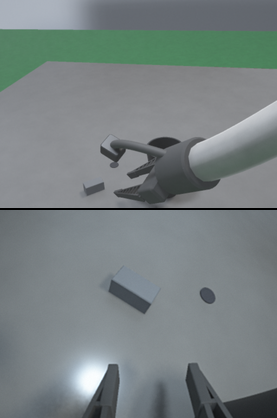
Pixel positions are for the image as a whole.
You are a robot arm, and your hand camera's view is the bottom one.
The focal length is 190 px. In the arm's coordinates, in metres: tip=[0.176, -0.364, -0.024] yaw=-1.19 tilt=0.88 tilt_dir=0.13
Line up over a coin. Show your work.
Coin: pixel (207, 295)
Where the gripper would land, going straight down: (133, 380)
Offset right in the image ≈ 0.085 m
Offset up in the image ≈ 0.095 m
Image right, in the arm's axes = (cos(yaw), sin(yaw)) = (cos(-1.19), sin(-1.19)) = (0.372, -0.928)
Image up, in the arm's axes = (-sin(yaw), cos(yaw)) = (0.928, 0.372)
Move = offset right · image right + offset up · image up = 0.085 · (0.372, -0.928) + 0.095 · (0.928, 0.372) = (0.120, -0.044) m
Target = tip + move = (0.176, -0.364) + (0.120, -0.044) = (0.296, -0.408) m
Length of the move = √(0.120² + (-0.044)²) = 0.128 m
Lined up before the move (within 0.02 m)? 0.128 ≥ 0.02, so no
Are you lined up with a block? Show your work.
Block: pixel (133, 289)
Where the gripper would land, going straight down: (133, 380)
Offset right in the image ≈ -0.006 m
Offset up in the image ≈ 0.072 m
Image right, in the arm's axes = (cos(yaw), sin(yaw)) = (cos(-1.19), sin(-1.19)) = (0.372, -0.928)
Image up, in the arm's axes = (-sin(yaw), cos(yaw)) = (0.928, 0.372)
Move = offset right · image right + offset up · image up = -0.006 · (0.372, -0.928) + 0.072 · (0.928, 0.372) = (0.065, 0.032) m
Target = tip + move = (0.176, -0.364) + (0.065, 0.032) = (0.241, -0.332) m
Length of the move = √(0.065² + 0.032²) = 0.072 m
Lined up (within 0.02 m)? 0.072 ≥ 0.02, so no
